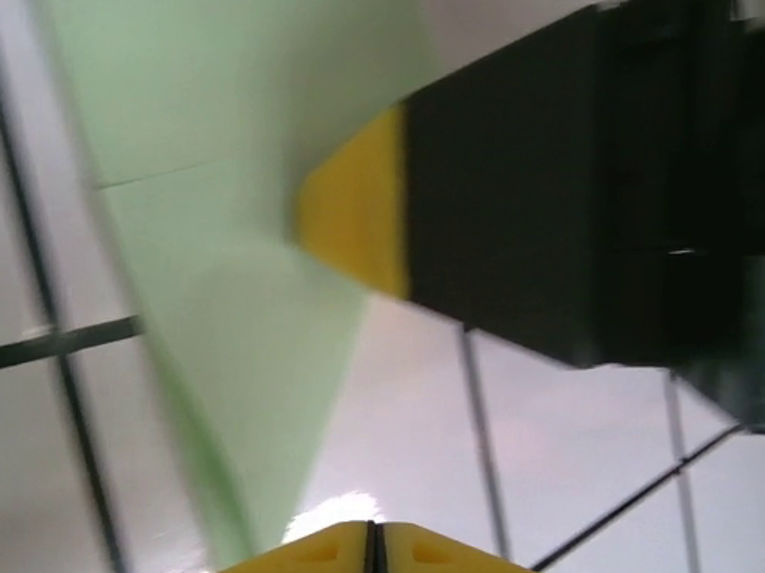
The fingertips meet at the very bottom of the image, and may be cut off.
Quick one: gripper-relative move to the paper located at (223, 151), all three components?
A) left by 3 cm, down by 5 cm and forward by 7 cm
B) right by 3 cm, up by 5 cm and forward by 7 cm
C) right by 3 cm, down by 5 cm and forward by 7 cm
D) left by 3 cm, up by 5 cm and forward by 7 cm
D) left by 3 cm, up by 5 cm and forward by 7 cm
